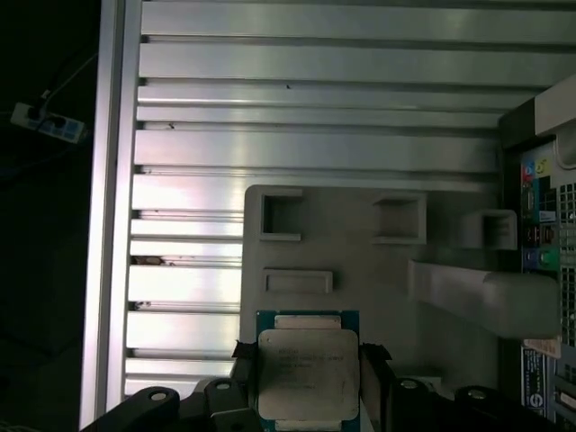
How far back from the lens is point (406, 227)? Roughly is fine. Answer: 29 centimetres
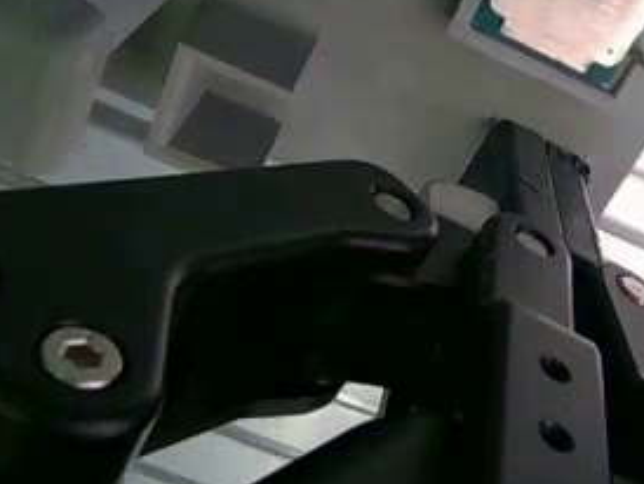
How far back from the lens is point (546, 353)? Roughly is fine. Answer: 10 centimetres
